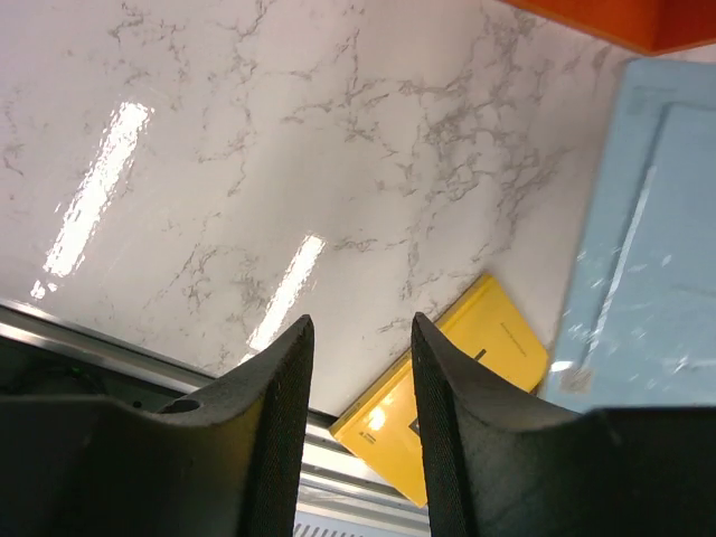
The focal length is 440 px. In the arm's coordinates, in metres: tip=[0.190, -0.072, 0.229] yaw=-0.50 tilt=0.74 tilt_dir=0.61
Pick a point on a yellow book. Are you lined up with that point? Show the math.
Yellow book: pixel (483, 324)
Spot straight below the gripper: (259, 234)
Error right in the picture ≈ 0.211 m
Error up in the picture ≈ -0.103 m
Picture right, in the arm's axes = (cos(yaw), sin(yaw)) = (cos(-0.50), sin(-0.50)) = (0.878, -0.479)
Picture up, in the arm's axes = (-sin(yaw), cos(yaw)) = (0.479, 0.878)
Move = error right × picture right + error up × picture up = 0.211 × (0.878, -0.479) + (-0.103) × (0.479, 0.878) = (0.136, -0.192) m
New position = tip + move = (0.190, -0.072) + (0.136, -0.192) = (0.326, -0.264) m
Length of the move = √(0.136² + (-0.192)²) = 0.235 m
Lined up (within 0.02 m)? 0.235 ≥ 0.02, so no
